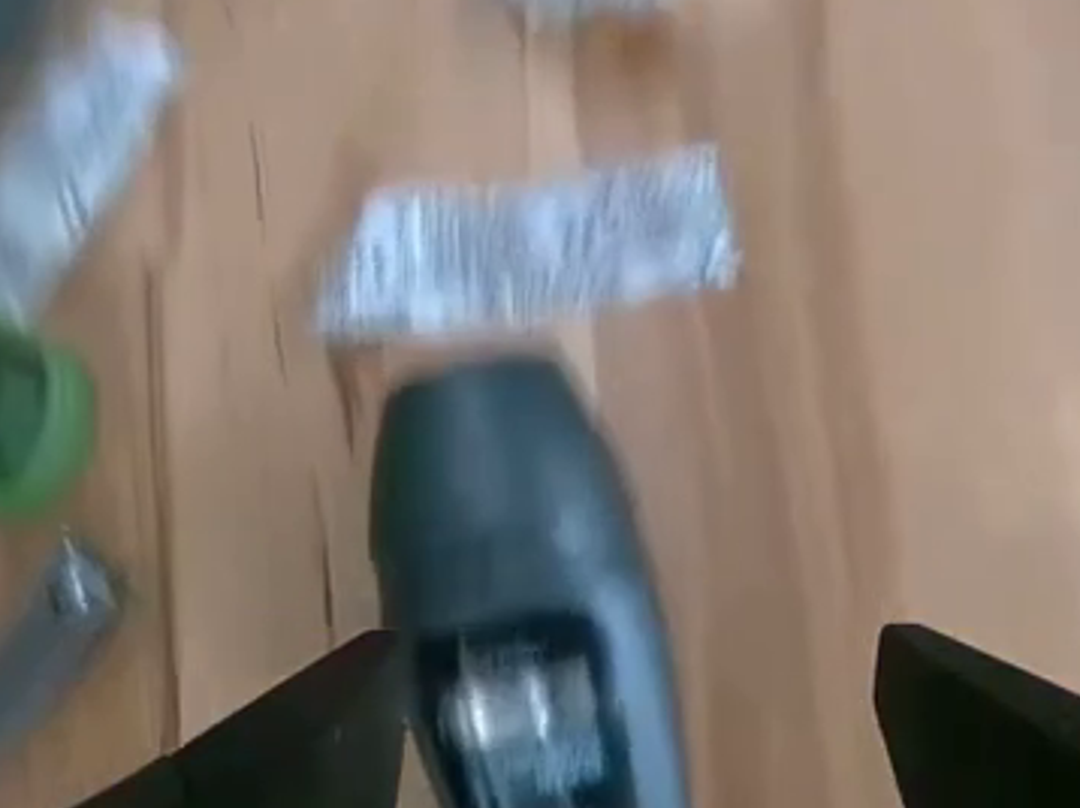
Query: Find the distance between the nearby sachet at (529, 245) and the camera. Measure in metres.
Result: ~0.202 m
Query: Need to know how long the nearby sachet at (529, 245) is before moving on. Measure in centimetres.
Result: ~8.5 cm
